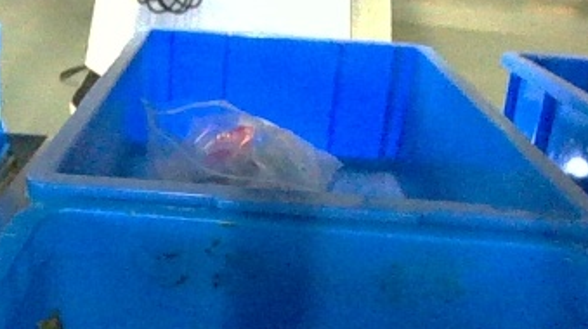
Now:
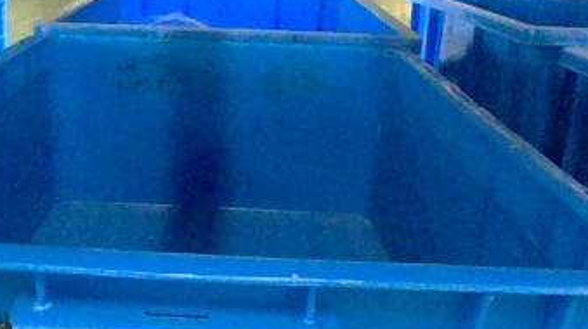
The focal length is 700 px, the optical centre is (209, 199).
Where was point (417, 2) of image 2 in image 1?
[517, 74]
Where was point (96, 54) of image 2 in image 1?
[121, 235]
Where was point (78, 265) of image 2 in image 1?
out of view
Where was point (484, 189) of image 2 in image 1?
out of view
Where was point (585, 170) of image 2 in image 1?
out of view
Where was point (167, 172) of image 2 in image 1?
out of view
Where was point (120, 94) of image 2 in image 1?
[155, 289]
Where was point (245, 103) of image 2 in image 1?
[341, 308]
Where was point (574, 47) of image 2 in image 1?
out of view
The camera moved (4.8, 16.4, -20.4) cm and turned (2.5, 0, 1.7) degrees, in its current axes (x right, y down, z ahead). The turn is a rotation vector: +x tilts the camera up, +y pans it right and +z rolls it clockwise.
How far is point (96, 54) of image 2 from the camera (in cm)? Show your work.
Same point in image 1: (121, 235)
Lens distortion: small
With the camera's turn undone = (121, 235) rotated by (-2.5, 0, -1.7) degrees = (122, 268)
Parallax in y = 268 - 54 = 214 px
Pixels from centre = 268 - 199 = 69 px
Depth = (focal length * move down - pixels from centre * move ahead) / parallax = (700 * 16.4 - 69 * (-20.4)) / 214 = (11480 - (-1407.6)) / 214 = 12887.6 / 214 = 60.2 cm
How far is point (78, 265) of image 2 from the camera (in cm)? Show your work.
Same point in image 1: out of view, so can't triangulate
Estimated depth ≈ 20.5 cm
